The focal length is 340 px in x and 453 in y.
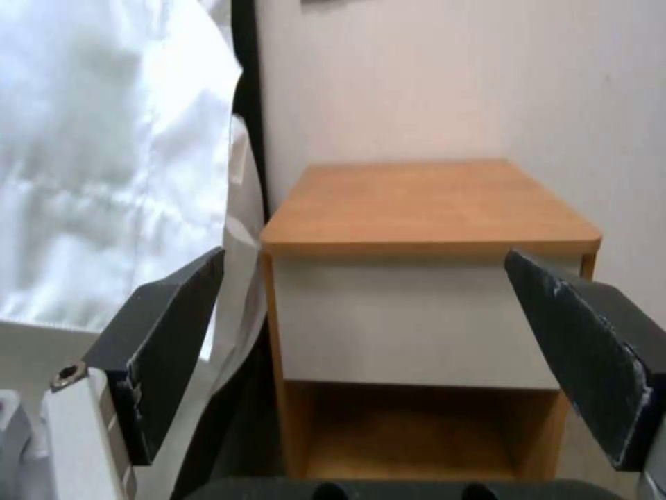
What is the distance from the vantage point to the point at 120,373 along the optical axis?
70 millimetres

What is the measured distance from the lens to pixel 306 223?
43.7 cm

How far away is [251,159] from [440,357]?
40.6cm

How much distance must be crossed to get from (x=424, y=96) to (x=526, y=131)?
0.20 m

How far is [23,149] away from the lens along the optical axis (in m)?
0.13

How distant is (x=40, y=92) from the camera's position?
13.5 cm

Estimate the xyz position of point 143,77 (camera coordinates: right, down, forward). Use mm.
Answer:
(-83, -57, 147)

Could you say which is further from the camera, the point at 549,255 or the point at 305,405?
the point at 305,405

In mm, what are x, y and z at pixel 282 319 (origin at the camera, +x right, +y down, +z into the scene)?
(-69, 68, 445)

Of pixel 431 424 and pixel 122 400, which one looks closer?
pixel 122 400

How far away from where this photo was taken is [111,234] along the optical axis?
14.8 centimetres

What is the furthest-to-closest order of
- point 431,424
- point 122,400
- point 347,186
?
point 431,424 > point 347,186 > point 122,400

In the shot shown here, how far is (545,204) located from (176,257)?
44.1cm

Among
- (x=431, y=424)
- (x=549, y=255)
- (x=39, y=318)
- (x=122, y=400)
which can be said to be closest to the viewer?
(x=122, y=400)

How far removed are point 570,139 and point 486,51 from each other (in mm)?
208

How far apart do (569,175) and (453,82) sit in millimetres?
270

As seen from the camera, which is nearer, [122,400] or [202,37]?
[122,400]

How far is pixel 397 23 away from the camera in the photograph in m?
0.62

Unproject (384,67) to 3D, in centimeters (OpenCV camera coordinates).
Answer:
(9.5, -26.2, 64.4)

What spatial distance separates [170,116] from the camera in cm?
14.7

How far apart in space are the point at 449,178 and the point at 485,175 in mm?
58

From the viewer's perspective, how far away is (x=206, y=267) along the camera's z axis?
0.345 feet

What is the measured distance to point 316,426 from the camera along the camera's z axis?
26.75 inches
